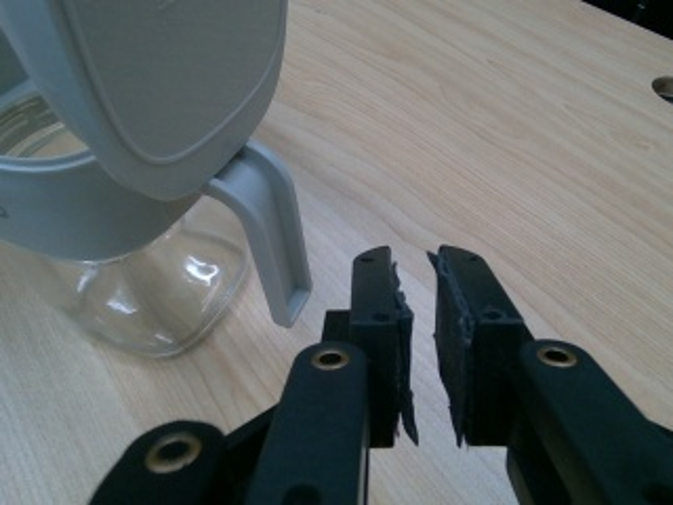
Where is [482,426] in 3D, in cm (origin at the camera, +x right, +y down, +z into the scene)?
(2.6, 3.1, 7.9)

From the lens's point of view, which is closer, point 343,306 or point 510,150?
point 343,306

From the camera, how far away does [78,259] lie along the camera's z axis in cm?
14.3

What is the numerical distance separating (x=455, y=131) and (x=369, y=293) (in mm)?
244

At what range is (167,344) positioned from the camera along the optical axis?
0.667ft

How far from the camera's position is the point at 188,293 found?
0.720 ft

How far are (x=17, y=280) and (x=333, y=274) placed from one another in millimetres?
145

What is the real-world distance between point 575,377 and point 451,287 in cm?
3.1

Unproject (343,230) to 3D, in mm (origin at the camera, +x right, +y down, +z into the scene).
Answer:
(5, -12, 245)

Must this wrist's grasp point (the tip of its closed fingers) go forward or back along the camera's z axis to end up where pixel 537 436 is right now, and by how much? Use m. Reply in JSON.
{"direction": "back", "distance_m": 0.044}

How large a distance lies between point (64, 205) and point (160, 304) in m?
0.096

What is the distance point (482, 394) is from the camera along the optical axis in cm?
7.8

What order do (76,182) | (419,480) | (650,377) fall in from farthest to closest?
(650,377)
(419,480)
(76,182)

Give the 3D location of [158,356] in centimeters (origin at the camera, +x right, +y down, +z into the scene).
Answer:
(-7.4, 4.4, 19.9)

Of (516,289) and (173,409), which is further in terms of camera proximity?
(516,289)

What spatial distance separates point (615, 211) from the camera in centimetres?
25.6

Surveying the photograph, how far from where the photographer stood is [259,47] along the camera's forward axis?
0.436 ft

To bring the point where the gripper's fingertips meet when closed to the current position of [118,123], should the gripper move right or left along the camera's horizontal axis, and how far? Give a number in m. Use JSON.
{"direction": "left", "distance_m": 0.063}

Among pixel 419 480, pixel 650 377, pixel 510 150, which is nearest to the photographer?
pixel 419 480

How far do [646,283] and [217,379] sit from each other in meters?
0.215

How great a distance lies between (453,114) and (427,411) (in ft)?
0.695

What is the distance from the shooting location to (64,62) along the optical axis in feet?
0.281

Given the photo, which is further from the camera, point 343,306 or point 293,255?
point 343,306

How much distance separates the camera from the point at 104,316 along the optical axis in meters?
0.212

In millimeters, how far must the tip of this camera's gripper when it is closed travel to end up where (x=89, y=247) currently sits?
94

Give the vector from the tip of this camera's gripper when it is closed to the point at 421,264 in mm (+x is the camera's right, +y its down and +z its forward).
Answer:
(25, -1, 120)

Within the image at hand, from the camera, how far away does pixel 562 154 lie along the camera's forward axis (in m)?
0.288
